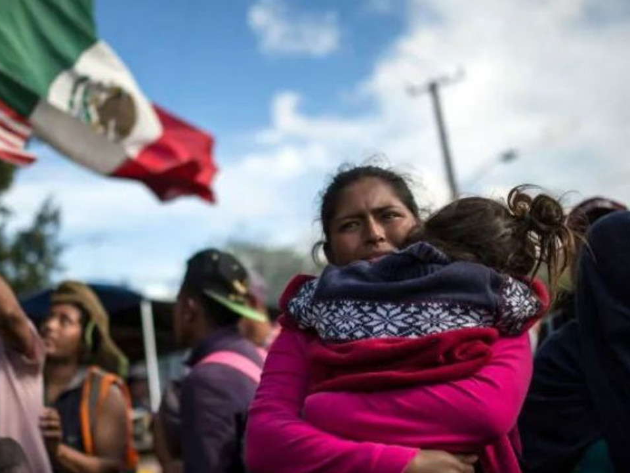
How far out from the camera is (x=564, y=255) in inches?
78.2

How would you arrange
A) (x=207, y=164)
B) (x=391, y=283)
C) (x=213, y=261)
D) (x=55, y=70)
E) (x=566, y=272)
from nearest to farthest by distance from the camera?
(x=391, y=283), (x=566, y=272), (x=213, y=261), (x=55, y=70), (x=207, y=164)

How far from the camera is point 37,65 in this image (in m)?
4.98

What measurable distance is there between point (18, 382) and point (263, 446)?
1.83m

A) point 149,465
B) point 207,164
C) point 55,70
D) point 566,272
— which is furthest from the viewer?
point 149,465

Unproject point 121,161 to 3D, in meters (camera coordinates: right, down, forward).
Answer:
(-1.41, -0.54, 5.89)

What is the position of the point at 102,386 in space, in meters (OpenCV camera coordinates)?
(-0.97, 0.69, 3.70)

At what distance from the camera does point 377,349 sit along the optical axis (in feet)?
5.46

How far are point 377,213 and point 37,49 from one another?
361 cm

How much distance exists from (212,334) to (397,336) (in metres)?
1.63

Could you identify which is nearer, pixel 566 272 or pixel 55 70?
pixel 566 272

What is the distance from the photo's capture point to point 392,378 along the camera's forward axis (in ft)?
5.46

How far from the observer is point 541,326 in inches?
153

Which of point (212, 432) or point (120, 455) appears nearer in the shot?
point (212, 432)

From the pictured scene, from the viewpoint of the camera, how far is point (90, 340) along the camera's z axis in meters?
4.10

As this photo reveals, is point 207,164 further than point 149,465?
No

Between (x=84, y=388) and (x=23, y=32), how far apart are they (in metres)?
2.35

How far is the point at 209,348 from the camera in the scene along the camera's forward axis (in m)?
3.13

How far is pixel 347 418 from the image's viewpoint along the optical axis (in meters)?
1.68

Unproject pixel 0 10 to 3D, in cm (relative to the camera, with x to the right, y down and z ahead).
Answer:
(-182, -131, 465)

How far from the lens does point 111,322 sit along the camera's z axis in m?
15.2

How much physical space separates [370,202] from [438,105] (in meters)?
25.8

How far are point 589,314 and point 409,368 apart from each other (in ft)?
3.24
